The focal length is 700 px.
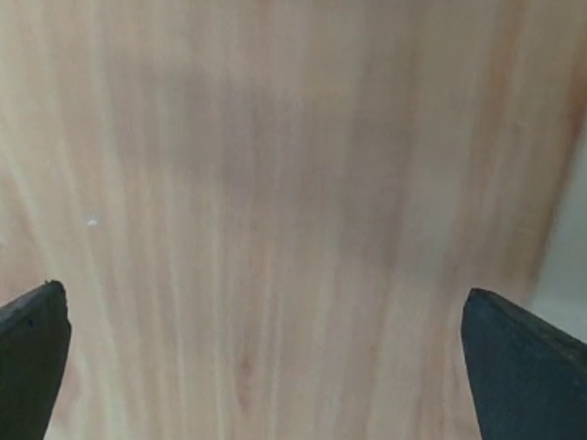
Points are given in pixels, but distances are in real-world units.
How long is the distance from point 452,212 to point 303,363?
0.237 ft

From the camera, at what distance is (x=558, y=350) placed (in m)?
0.107

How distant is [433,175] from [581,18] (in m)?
0.043

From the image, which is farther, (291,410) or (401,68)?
(291,410)

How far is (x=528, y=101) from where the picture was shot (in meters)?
0.133

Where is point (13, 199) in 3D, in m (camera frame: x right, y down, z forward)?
(-0.096, -0.007, 0.235)

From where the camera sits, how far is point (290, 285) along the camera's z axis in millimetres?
188

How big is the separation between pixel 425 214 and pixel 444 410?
5.8cm

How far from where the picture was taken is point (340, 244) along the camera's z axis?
0.566 ft

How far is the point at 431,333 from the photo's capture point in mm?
172

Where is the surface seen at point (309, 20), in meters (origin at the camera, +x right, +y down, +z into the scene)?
(0.003, -0.042, 0.147)

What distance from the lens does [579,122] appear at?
0.426ft

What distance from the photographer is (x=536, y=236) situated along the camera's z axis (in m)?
0.145

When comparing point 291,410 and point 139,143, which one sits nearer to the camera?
point 139,143

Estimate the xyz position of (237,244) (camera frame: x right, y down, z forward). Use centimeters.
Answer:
(-1.6, 0.7, 19.1)

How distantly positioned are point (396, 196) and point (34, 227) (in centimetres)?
13.7

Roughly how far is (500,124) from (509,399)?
2.06 inches

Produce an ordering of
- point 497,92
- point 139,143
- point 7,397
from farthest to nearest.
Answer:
point 139,143 > point 497,92 > point 7,397

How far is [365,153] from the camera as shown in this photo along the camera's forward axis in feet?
0.512

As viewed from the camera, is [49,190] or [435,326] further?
[49,190]

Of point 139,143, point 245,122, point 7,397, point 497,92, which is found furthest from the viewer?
point 139,143

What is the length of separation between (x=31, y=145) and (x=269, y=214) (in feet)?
0.285

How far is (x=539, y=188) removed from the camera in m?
0.140
